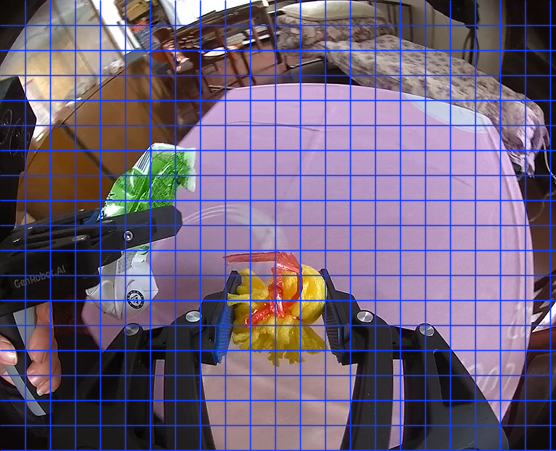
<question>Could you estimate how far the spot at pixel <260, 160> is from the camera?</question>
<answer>22.6 centimetres</answer>
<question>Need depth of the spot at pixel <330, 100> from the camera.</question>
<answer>26.1 centimetres</answer>
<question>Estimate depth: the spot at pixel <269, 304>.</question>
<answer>8.7 centimetres</answer>
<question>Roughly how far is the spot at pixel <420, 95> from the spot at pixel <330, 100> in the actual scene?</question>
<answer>55.0 centimetres</answer>
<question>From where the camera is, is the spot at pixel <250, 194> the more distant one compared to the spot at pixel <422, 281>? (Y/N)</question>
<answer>Y</answer>
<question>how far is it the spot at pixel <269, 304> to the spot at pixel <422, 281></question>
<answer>11.3 centimetres</answer>
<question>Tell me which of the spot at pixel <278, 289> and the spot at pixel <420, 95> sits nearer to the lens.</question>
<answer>The spot at pixel <278, 289></answer>
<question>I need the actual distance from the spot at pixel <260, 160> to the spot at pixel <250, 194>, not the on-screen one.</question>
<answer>4.8 centimetres</answer>
